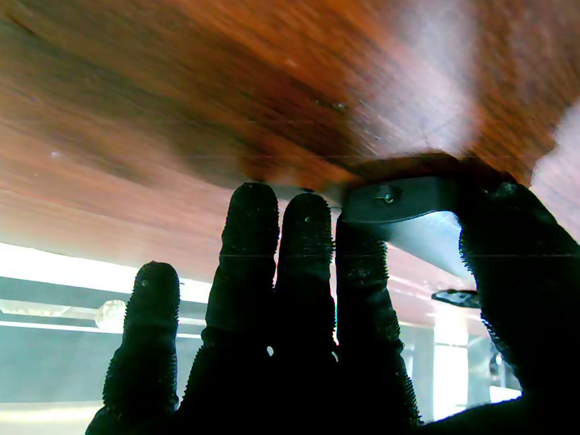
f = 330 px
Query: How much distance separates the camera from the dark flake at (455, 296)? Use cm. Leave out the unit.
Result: 26.5
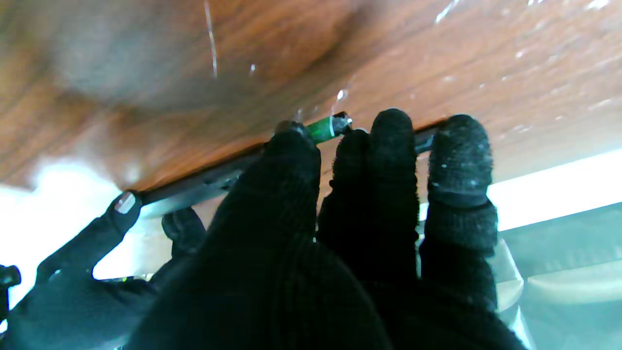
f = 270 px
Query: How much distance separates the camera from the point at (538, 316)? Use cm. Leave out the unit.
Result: 42.2
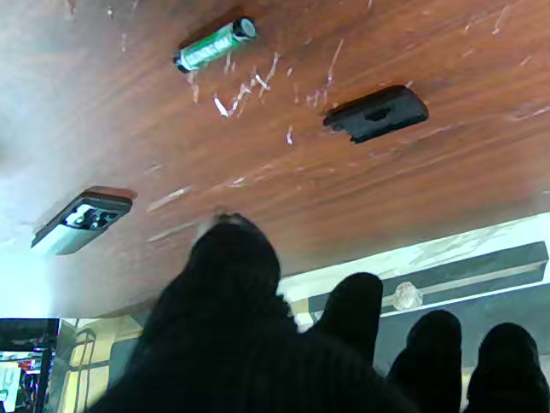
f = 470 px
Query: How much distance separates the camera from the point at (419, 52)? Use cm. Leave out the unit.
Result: 22.0
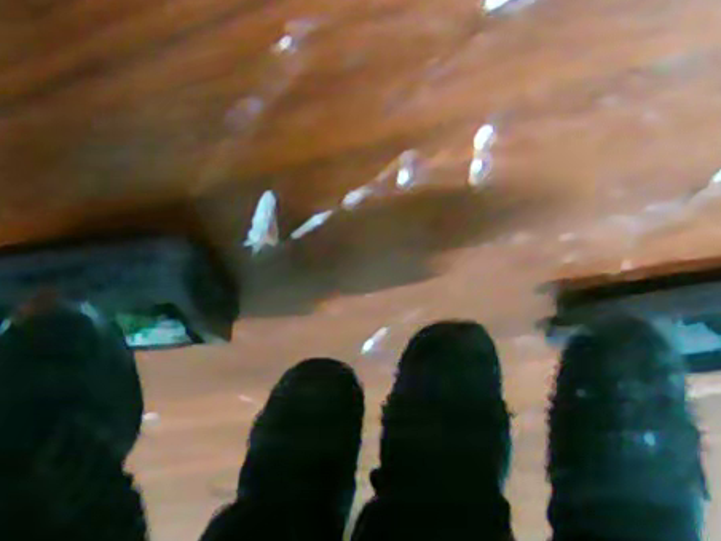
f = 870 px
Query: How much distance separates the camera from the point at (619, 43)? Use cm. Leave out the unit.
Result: 11.9
